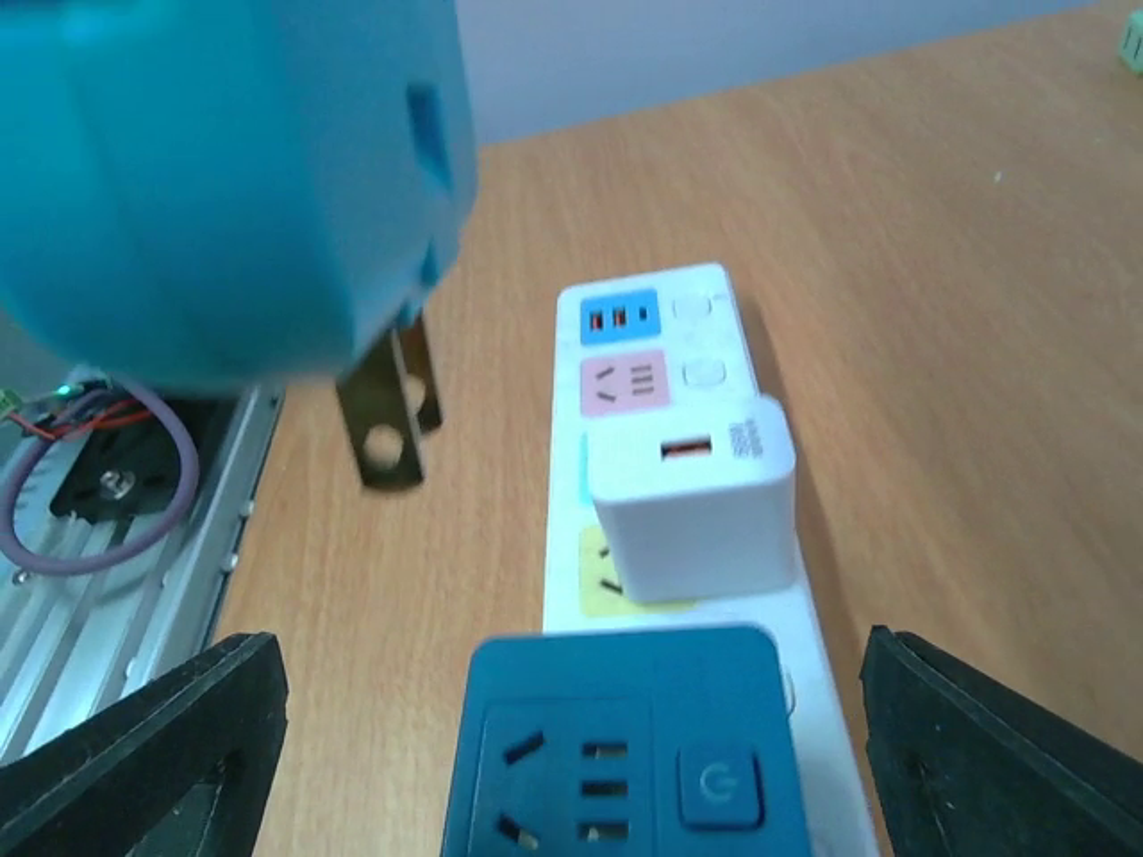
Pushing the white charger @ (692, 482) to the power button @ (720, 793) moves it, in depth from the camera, closer
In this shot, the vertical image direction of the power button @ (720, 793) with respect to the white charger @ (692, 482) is down.
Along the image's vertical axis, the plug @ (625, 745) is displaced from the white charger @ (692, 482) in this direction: down.
